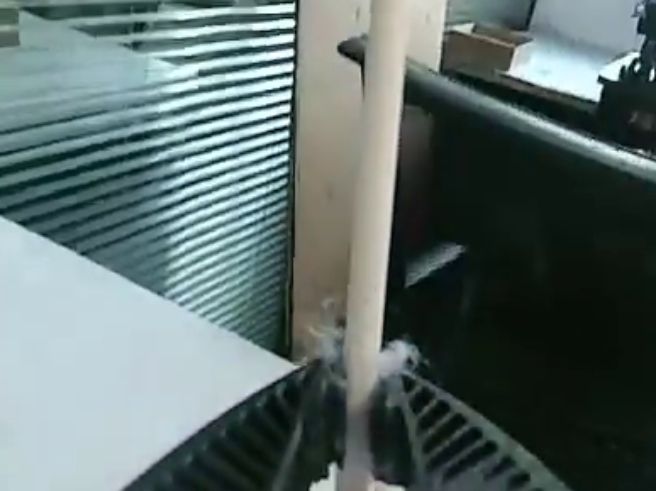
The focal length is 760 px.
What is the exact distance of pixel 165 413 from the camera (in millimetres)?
490

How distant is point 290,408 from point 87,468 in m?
0.36

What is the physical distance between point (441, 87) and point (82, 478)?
12.87 inches

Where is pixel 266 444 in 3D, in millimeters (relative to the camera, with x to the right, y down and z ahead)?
(-9, 28, 109)

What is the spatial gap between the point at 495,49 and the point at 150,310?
2.979ft

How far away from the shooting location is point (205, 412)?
497 millimetres

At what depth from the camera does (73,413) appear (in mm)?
479

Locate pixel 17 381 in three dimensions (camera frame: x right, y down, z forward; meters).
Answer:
(-0.194, 0.086, 0.499)

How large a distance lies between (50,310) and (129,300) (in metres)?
0.06

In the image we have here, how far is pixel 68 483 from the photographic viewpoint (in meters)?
0.43

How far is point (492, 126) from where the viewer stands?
492 mm

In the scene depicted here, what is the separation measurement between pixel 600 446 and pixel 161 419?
0.37m

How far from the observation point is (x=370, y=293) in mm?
130

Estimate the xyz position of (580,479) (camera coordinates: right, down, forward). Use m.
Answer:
(0.213, 0.198, 0.627)

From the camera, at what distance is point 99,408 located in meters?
0.49

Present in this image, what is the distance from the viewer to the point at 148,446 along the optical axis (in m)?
0.46

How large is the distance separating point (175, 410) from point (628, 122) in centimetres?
77.4

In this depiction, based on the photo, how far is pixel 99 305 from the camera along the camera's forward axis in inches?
23.24
